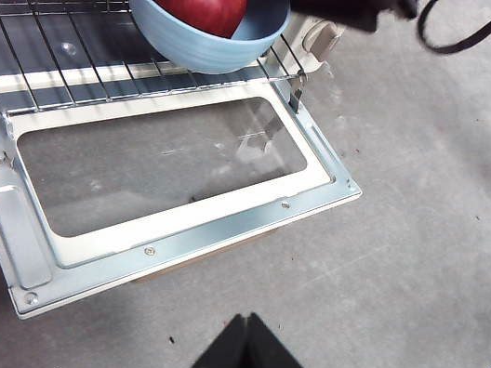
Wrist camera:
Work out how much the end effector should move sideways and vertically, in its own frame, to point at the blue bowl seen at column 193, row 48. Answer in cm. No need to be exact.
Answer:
Left: 4 cm / up: 8 cm.
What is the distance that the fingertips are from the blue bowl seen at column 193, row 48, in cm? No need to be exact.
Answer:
21 cm.
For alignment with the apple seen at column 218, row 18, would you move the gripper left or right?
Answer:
Left.
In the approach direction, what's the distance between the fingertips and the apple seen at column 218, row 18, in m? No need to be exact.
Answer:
0.23 m.
